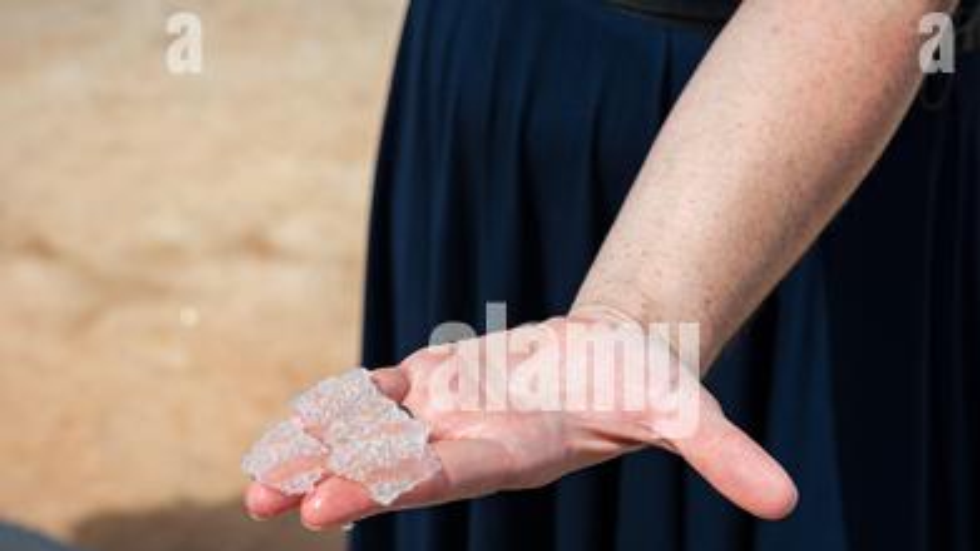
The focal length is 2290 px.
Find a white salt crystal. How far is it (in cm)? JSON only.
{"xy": [286, 459], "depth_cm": 83.8}
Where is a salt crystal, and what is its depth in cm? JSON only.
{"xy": [344, 442], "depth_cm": 83.2}
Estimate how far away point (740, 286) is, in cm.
90.3
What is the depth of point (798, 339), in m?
1.087
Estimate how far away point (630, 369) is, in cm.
84.1
